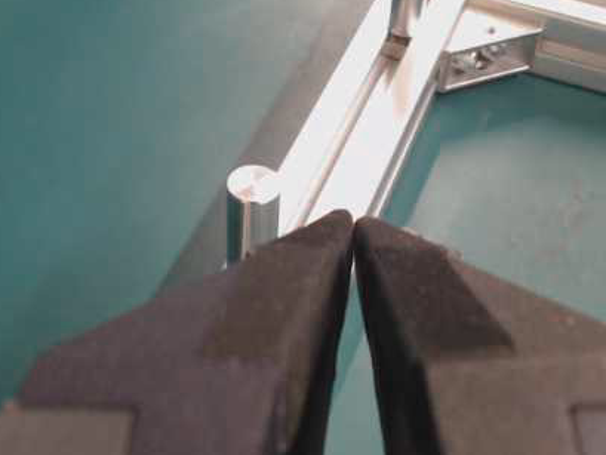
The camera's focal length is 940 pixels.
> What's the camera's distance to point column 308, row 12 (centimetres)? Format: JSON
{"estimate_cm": 38.5}
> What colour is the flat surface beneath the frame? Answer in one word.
Teal
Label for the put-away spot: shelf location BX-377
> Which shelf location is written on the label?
The label gives the shelf location as BX-377.
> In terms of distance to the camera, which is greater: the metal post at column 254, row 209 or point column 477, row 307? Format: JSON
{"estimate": "metal post at column 254, row 209"}
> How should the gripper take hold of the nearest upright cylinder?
Close the fingers evenly around its smooth sides and grip firmly enough that it doesn't slip.
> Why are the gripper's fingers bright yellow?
They aren't yellow; the fingers in the photo are dark, a brownish black.
